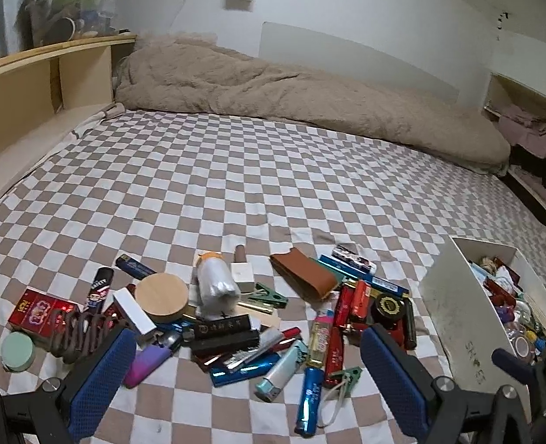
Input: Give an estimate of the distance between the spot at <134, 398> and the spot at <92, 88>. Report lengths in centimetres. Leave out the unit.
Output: 107.5
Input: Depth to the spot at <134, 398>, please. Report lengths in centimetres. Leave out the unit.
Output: 19.8
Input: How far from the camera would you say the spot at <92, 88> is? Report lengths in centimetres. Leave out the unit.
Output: 78.1
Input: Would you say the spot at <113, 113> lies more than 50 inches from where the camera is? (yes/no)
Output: No.
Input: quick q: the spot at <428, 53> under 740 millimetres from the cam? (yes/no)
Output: No.
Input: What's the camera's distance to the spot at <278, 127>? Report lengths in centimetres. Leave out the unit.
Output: 91.2
